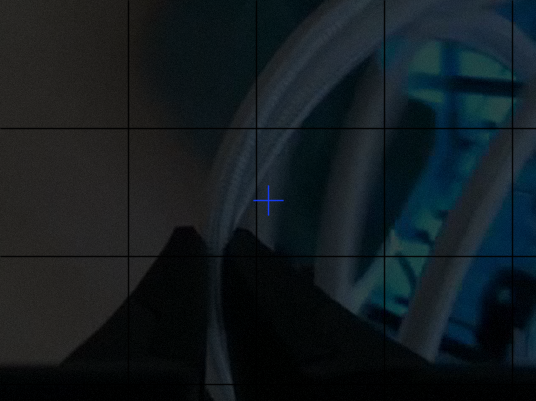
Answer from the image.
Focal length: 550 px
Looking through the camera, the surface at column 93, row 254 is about 284 mm away.
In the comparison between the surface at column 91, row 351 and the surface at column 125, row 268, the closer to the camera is the surface at column 91, row 351.
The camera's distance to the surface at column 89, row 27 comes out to 251 mm.
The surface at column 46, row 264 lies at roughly 260 mm from the camera.
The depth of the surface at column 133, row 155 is 290 mm.
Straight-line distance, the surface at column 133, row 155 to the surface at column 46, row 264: 74 mm.
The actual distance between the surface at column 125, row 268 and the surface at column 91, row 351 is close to 252 mm.
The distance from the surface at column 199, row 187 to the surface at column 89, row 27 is 123 mm.
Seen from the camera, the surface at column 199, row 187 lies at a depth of 338 mm.
